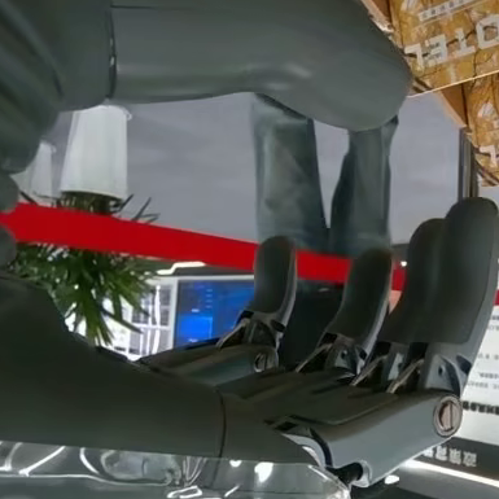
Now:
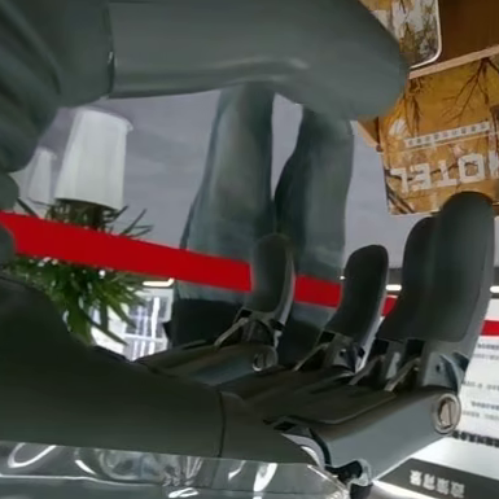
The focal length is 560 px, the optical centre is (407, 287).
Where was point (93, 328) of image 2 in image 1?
[107, 318]
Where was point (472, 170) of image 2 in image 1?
out of view
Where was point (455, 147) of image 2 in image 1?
out of view
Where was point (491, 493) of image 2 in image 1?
out of view
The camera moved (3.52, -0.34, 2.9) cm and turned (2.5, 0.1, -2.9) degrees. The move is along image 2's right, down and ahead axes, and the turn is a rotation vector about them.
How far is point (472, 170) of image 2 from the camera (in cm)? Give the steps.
Same point in image 1: out of view, so can't triangulate
Depth: about 16.7 cm
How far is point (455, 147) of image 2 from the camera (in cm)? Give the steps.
Same point in image 1: out of view, so can't triangulate
Depth: about 16.8 cm
